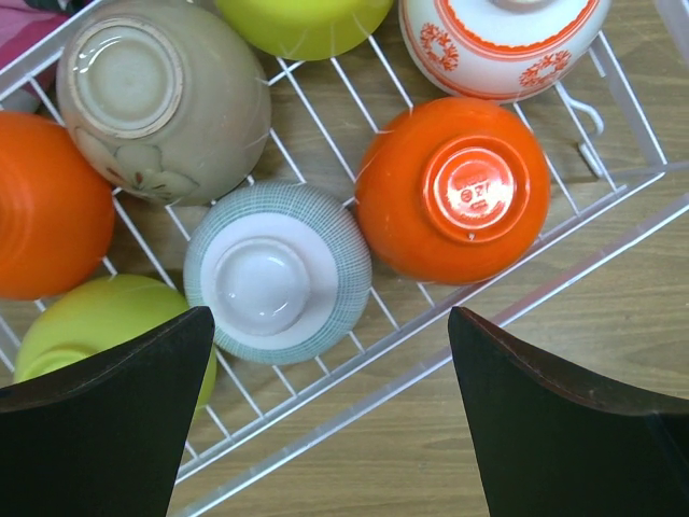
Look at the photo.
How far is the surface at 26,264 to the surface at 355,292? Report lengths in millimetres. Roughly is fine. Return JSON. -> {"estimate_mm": 177}
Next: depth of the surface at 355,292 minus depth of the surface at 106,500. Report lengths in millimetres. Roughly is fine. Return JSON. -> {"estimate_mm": 144}
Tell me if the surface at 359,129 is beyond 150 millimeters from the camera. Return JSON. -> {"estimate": true}
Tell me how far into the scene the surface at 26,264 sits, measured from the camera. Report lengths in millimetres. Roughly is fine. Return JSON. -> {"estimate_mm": 223}
